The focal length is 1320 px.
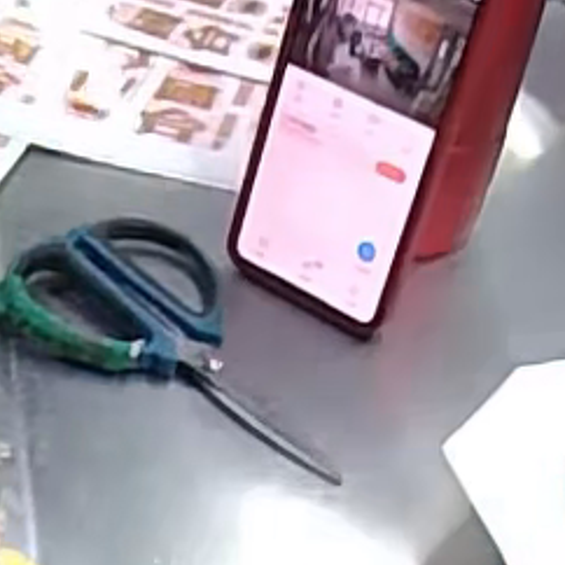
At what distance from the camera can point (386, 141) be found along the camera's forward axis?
1.735 feet

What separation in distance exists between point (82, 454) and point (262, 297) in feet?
0.41

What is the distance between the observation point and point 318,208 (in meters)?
0.55

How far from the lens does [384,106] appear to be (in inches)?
20.61

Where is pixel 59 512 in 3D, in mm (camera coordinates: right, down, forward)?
(-79, 82, 471)

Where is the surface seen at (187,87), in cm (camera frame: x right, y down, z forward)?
(-5.1, -10.5, 71.5)

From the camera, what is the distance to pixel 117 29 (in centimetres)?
75.3

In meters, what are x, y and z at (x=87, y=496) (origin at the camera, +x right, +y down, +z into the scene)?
(-0.070, 0.077, 0.477)

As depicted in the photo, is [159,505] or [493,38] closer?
[159,505]

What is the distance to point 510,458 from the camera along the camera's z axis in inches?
18.12

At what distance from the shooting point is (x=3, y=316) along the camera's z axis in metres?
0.54

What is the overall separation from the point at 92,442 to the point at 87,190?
0.17m

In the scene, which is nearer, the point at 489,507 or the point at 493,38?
the point at 489,507

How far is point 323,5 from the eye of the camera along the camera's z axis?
53.5 centimetres

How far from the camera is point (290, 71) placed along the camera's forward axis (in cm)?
54.1

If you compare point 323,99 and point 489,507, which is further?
point 323,99

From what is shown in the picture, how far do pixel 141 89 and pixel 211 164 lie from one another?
0.233ft

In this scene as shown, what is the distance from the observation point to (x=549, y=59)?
31.53 inches

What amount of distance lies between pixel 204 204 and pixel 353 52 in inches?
5.33

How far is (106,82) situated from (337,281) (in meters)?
0.21

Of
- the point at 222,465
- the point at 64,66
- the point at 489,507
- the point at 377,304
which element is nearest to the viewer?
the point at 489,507

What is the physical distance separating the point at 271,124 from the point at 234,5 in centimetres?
26.3

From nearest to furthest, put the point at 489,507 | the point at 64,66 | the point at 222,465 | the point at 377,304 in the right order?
the point at 489,507 < the point at 222,465 < the point at 377,304 < the point at 64,66
